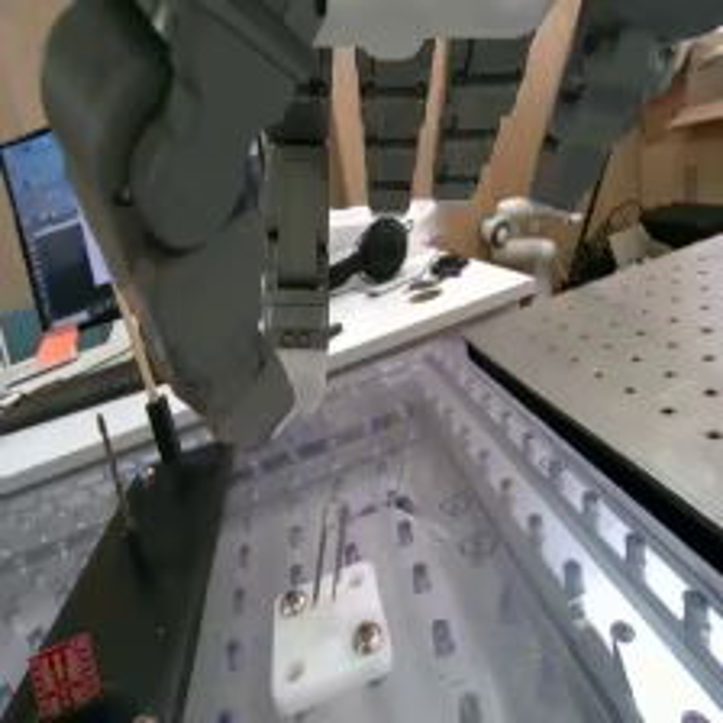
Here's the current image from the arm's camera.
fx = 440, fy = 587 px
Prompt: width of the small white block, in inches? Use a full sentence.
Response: The breadth of the small white block is about 1.5 inches.

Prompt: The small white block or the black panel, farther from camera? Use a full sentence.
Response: Depth comparison of the small white block and the black panel: the farther is the black panel.

